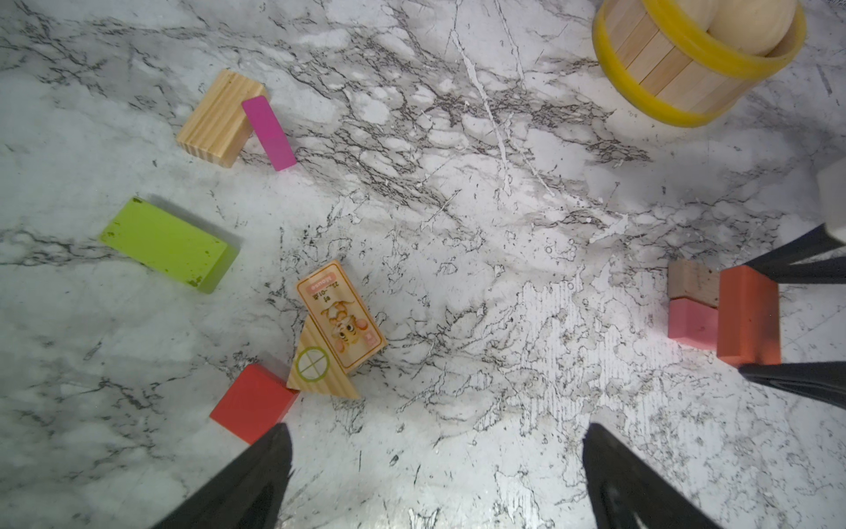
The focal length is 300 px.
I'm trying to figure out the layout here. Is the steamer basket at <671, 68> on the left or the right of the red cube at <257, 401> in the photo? right
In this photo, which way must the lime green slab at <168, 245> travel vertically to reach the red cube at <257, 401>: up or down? down
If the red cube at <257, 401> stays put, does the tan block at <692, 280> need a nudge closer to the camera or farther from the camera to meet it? closer
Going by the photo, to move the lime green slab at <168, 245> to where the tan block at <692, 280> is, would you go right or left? right
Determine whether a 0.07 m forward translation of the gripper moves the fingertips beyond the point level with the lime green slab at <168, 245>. no
